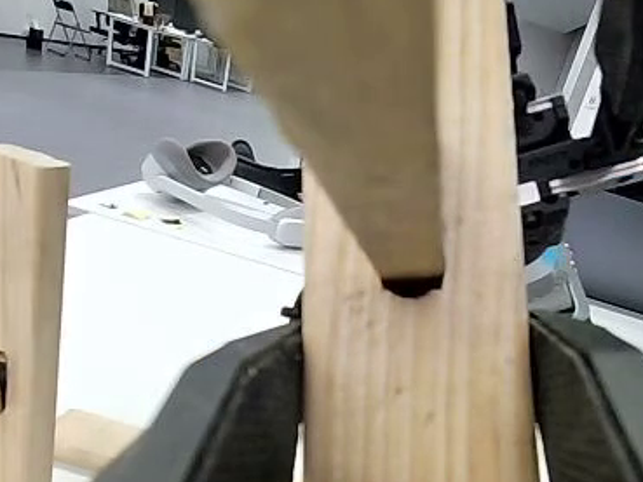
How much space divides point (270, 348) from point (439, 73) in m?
0.059

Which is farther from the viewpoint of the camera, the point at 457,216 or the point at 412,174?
the point at 457,216

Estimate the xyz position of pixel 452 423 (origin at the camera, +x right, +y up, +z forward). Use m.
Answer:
(0.021, -0.030, 0.081)

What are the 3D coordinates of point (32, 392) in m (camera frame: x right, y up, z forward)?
(-0.124, -0.066, 0.239)

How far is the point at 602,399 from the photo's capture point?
0.059 m

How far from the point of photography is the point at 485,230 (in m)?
0.090

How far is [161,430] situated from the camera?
0.212 ft

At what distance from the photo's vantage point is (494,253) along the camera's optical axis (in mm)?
89

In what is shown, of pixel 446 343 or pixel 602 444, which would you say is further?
pixel 446 343

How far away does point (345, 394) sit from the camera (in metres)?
0.086

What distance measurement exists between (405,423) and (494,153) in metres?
0.051

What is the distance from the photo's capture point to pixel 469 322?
0.279ft

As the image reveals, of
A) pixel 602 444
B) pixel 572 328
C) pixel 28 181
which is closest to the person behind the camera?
pixel 602 444

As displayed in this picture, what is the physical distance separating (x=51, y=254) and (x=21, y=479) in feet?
0.345

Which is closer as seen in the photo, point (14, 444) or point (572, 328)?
point (572, 328)

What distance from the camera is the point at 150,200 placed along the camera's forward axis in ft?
2.929

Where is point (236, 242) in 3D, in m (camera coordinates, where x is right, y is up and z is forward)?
(-0.127, -0.005, 0.832)

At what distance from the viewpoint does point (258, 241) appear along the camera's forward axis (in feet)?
2.832

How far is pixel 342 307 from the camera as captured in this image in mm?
90

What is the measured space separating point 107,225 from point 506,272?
0.754 metres

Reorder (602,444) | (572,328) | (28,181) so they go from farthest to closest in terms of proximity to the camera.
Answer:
(28,181), (572,328), (602,444)

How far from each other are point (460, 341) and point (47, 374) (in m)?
0.218

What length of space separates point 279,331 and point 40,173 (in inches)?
6.79
